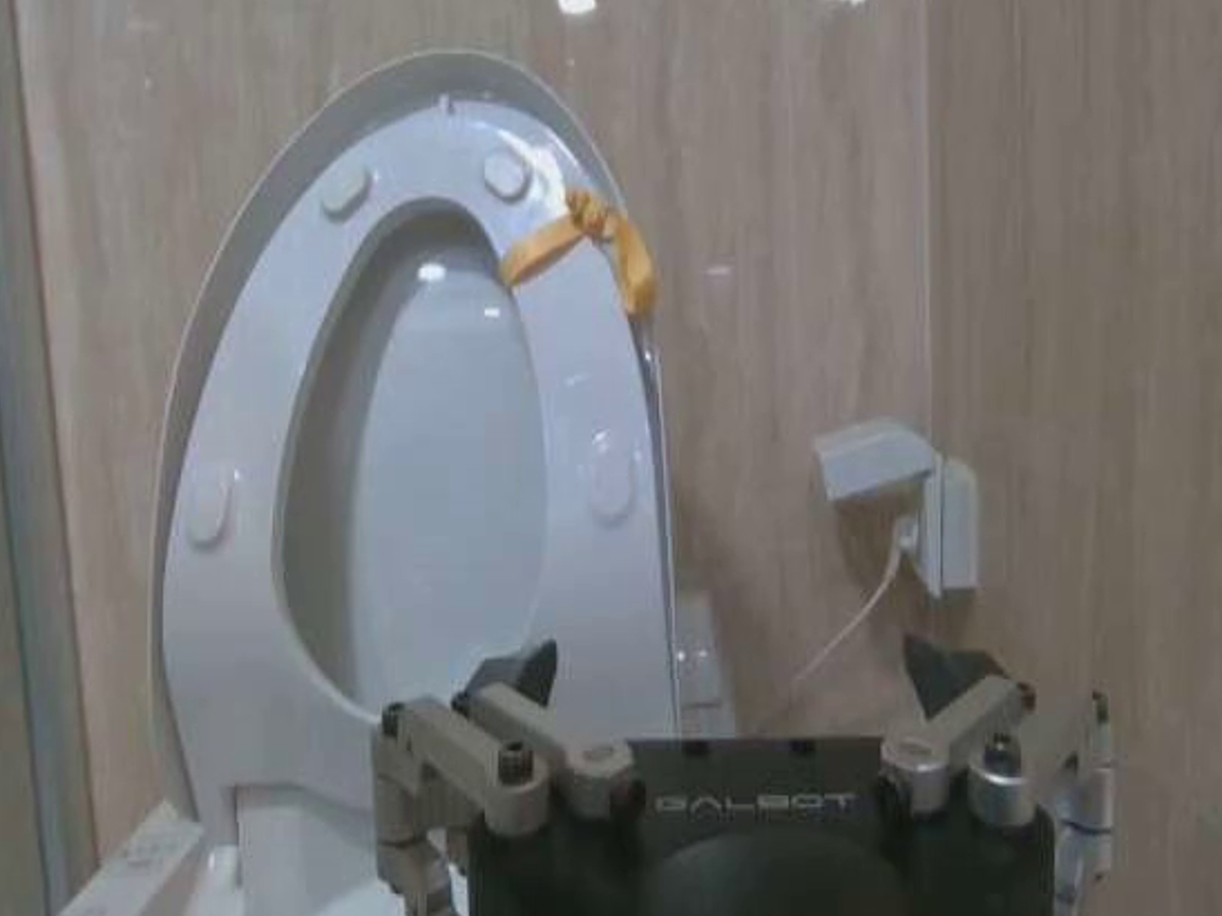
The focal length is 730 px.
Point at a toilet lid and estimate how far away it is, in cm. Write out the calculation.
Position in the image: (414, 463)
Edges: (163, 451), (660, 430)
Apparent size = sqrt((660 - 163)**2 + (451 - 430)**2) = 497 px
True size ~ 35.6 cm
Distance from the camera = focal length * true size / apparent size = 730 * 35.6 / 497 = 52.3 cm
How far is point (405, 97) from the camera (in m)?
0.571
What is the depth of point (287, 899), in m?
0.522
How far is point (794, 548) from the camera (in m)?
0.816
